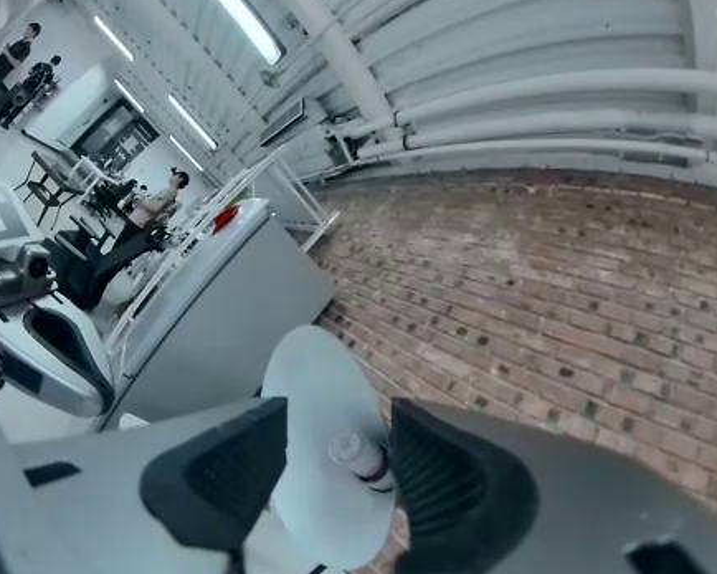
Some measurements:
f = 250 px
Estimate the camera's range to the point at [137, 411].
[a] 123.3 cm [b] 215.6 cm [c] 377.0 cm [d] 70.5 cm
[d]
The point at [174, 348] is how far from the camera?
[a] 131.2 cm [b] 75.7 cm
[b]
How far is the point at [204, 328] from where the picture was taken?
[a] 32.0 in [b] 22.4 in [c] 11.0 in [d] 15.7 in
[a]
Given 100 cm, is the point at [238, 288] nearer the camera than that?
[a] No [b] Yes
[b]
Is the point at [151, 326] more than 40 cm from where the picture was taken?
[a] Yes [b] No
[a]
